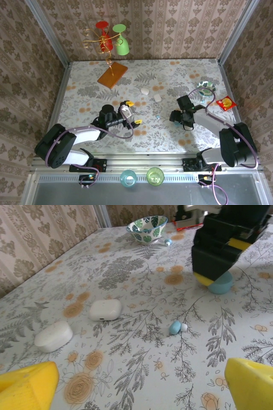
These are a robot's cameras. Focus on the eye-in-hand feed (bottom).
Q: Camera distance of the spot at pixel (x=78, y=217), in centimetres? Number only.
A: 66.6
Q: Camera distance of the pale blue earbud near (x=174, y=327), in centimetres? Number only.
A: 24.2
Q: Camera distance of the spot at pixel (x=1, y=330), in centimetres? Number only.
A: 35.1
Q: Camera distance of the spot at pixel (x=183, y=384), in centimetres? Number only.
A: 19.5
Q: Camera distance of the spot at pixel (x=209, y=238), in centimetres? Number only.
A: 21.5
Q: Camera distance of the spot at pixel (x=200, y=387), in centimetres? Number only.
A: 18.9
